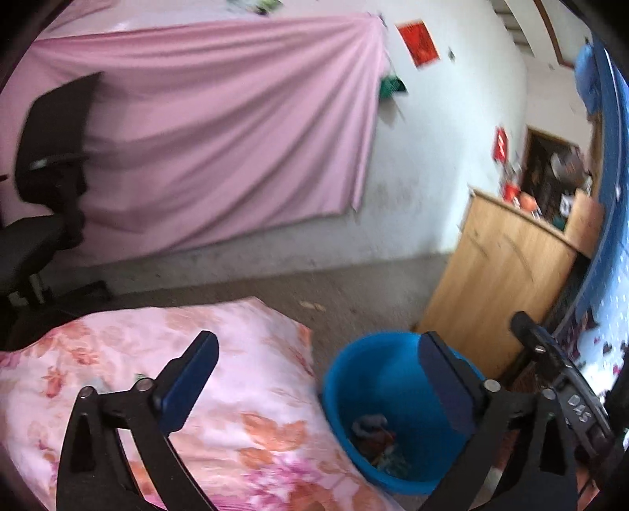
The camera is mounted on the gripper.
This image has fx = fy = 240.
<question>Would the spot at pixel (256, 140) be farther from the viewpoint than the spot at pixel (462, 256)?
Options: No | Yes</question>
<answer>Yes</answer>
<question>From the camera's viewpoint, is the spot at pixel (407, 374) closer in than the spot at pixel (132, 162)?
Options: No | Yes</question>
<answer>Yes</answer>
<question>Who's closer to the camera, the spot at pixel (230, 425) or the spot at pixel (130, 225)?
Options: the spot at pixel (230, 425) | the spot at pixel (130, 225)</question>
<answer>the spot at pixel (230, 425)</answer>
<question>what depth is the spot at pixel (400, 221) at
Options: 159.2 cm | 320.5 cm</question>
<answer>159.2 cm</answer>
